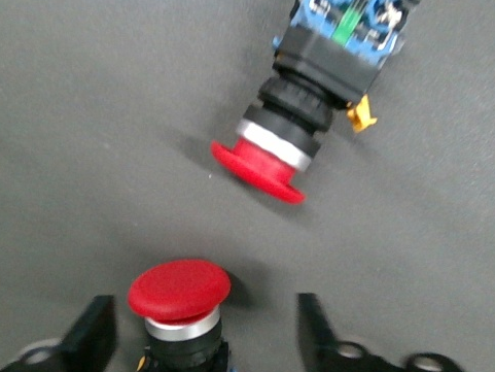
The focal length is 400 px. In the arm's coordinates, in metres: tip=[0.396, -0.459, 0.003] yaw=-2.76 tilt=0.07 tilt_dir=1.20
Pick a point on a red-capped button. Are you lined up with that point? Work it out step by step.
Red-capped button: at (178, 291)
Going straight down, the gripper lands at: (207, 327)
Offset right in the image ≈ -0.008 m
Offset up in the image ≈ 0.023 m
Image right, in the arm's axes = (cos(yaw), sin(yaw)) = (cos(-2.76), sin(-2.76)) = (-0.928, -0.372)
Image up, in the arm's axes = (-sin(yaw), cos(yaw)) = (0.372, -0.928)
Move = offset right · image right + offset up · image up = -0.008 · (-0.928, -0.372) + 0.023 · (0.372, -0.928) = (0.016, -0.018) m
New position = tip + move = (0.396, -0.459) + (0.016, -0.018) = (0.412, -0.477) m
Distance to move = √(0.016² + (-0.018)²) = 0.024 m
Lined up (within 0.02 m)? 0.024 ≥ 0.02, so no
